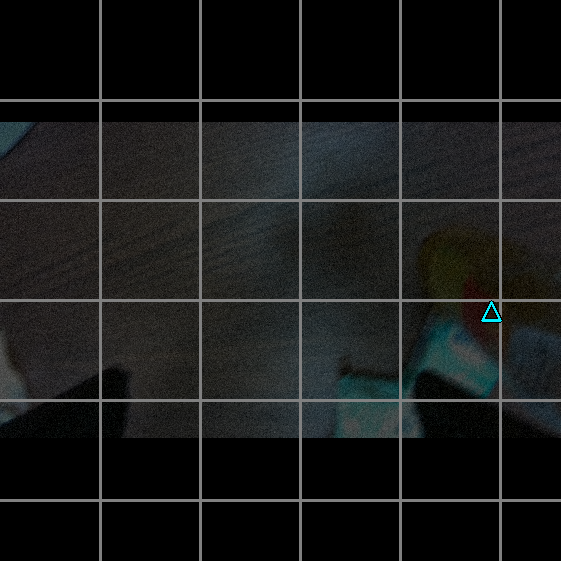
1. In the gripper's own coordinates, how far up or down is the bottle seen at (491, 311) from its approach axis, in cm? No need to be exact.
up 1 cm
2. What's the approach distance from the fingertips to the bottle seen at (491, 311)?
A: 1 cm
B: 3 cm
B
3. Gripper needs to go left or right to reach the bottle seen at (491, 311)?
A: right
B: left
A
